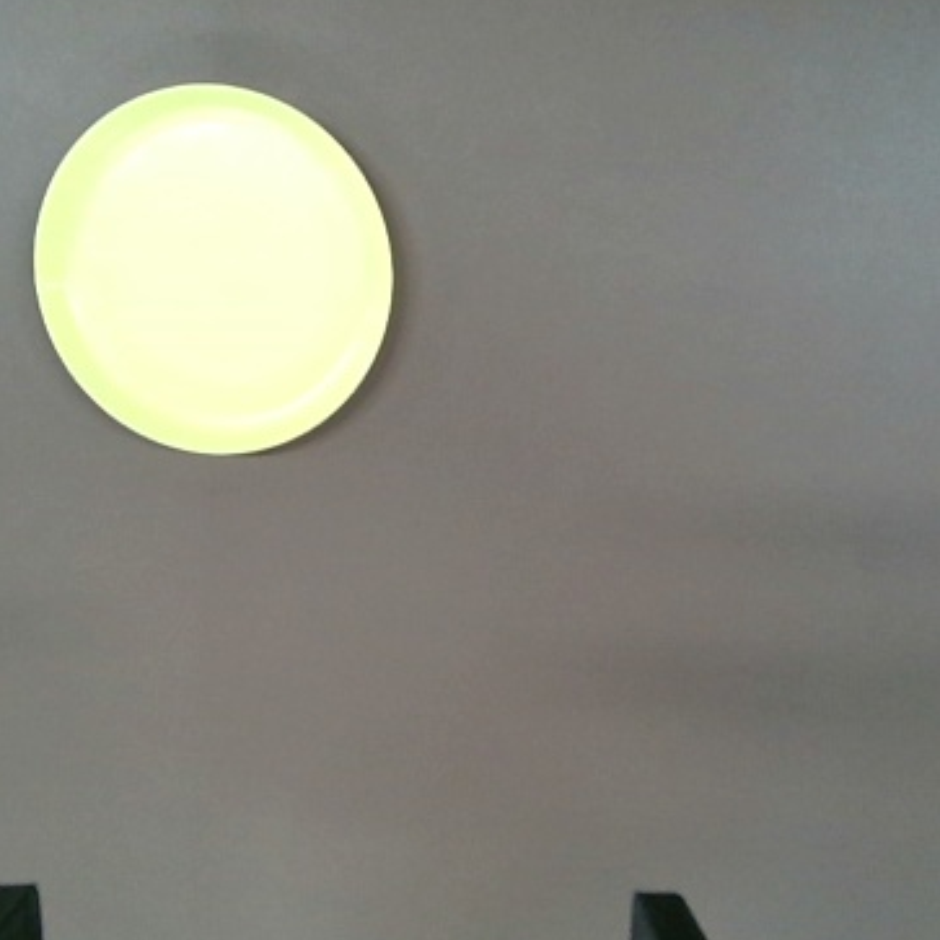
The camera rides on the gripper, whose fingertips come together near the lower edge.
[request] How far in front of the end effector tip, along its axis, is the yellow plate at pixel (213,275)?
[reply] About 38.6cm along the axis.
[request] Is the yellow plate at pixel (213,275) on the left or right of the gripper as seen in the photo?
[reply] Pretty sure it's left.
